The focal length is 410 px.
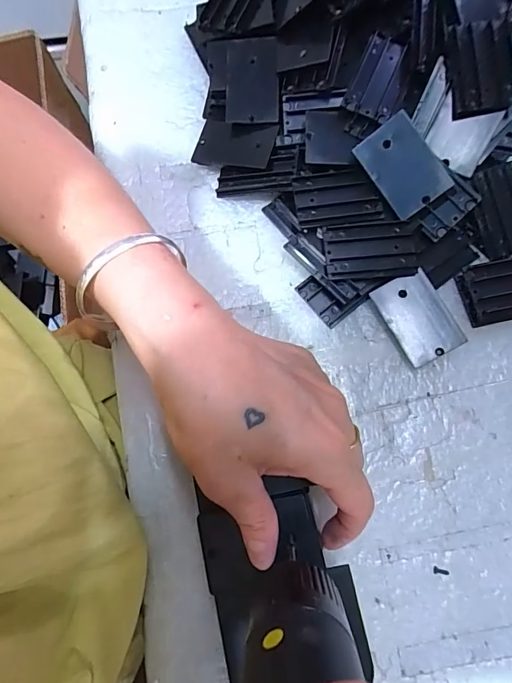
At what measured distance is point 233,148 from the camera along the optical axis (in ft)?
0.935

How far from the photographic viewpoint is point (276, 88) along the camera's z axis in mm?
278

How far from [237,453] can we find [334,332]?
0.398 ft

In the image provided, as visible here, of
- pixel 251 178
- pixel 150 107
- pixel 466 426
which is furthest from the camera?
pixel 150 107

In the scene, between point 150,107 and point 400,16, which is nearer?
point 400,16

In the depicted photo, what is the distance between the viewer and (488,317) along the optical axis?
25.7 centimetres

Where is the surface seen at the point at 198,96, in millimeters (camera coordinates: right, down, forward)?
(-42, -181, 304)

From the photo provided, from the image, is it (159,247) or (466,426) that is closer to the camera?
(159,247)

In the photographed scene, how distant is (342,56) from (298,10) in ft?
0.139

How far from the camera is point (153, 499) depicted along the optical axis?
23.8 centimetres

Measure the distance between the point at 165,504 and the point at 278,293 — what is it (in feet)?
0.479

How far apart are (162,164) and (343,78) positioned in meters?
0.134

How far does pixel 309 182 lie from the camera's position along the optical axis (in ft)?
0.867

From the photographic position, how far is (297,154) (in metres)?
0.274

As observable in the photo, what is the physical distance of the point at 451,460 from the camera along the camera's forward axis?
243mm

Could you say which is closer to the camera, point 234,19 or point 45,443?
point 45,443

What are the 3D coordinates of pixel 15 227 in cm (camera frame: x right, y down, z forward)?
(-11.9, -5.7, 20.4)

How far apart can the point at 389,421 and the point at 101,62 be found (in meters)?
0.333

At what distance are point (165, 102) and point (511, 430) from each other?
324 millimetres

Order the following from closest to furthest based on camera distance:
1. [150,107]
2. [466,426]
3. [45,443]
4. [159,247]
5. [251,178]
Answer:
[45,443]
[159,247]
[466,426]
[251,178]
[150,107]

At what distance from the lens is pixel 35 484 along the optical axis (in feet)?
0.486

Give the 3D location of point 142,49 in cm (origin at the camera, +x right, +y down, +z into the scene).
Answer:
(-8.7, -22.4, 31.5)

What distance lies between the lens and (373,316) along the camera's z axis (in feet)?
0.868
